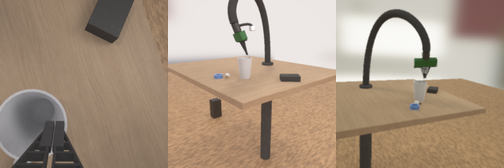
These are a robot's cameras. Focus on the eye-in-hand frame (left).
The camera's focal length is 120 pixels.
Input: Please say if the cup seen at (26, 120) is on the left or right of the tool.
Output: From what I can see, left.
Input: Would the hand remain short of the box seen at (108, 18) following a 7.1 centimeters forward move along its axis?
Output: yes
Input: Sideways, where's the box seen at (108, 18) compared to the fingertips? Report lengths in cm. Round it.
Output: Estimate: 10 centimeters to the right.
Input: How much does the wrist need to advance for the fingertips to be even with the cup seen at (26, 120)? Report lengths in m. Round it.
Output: 0.08 meters more.
